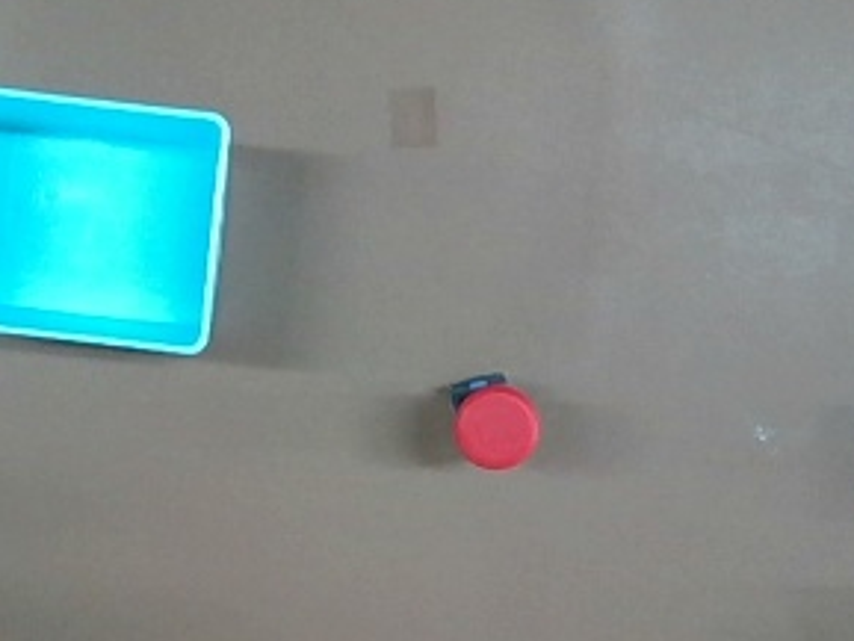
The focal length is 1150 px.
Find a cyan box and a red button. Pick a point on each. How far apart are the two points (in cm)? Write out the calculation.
Cyan box: at (60, 326), depth ≈ 54.6 cm
Red button: at (494, 429), depth ≈ 52.1 cm
Offset across the image ≈ 21.0 cm
Depth offset = 54.6 - 52.1 = 2.5 cm
Distance = √(offset across the image² + depth offset²) = √(21.0² + 2.5²) = 21.1 cm
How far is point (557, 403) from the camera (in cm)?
59.8
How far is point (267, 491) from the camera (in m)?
0.598
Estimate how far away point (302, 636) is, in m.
0.605
